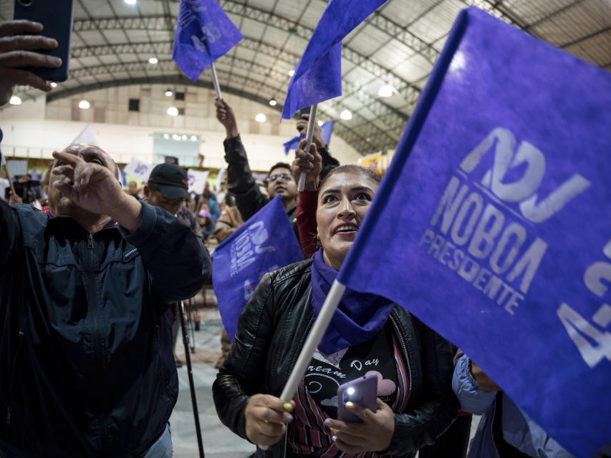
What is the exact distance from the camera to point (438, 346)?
4.44ft

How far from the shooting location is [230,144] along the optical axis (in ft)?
8.92

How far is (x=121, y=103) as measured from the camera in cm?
2447

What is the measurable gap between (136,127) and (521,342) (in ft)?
85.8

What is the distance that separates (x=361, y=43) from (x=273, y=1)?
342 centimetres

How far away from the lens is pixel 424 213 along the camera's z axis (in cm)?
85

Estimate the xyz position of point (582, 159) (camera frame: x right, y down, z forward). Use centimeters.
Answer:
(46, -12, 72)

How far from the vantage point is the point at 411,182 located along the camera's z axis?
84cm

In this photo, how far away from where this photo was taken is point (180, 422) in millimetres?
3481

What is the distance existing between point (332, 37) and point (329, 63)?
0.40 metres

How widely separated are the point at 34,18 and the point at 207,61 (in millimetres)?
1901

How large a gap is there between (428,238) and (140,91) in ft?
87.7

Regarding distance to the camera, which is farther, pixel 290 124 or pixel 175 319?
pixel 290 124

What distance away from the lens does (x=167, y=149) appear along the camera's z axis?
80.2ft

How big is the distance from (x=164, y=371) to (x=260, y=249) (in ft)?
3.40

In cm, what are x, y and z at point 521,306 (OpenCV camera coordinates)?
(40, 14, 80)

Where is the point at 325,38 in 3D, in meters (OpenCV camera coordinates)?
(0.08, -0.76, 1.74)

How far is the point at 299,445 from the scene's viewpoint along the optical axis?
1.34 meters

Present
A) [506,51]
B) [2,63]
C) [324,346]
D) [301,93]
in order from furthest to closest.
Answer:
1. [301,93]
2. [324,346]
3. [2,63]
4. [506,51]

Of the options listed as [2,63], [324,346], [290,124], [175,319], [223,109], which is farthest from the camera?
[290,124]

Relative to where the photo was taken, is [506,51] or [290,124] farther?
[290,124]

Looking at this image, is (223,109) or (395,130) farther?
(395,130)

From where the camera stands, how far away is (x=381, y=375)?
1.27m
